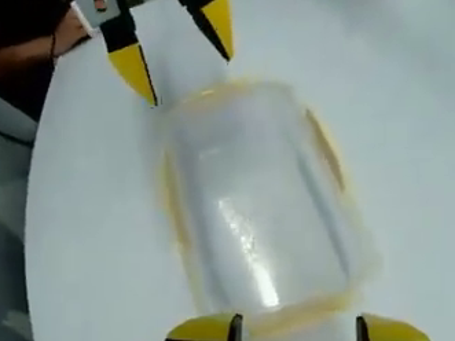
For this image, is the spot at pixel (88,278) less than 20 in away from the camera? (Y/N)
Answer:
Y.
Distance from camera to the yellow latches located at (326,154): does it exceed 5.7 in? (Y/N)
Answer:
Y.
farther from camera: the spot at pixel (391,256) than the spot at pixel (315,191)? (Y/N)
Answer:
N.
Tell me the distance between the yellow latches located at (326,154) and the spot at pixel (364,20).
Answer:
11.0 in.
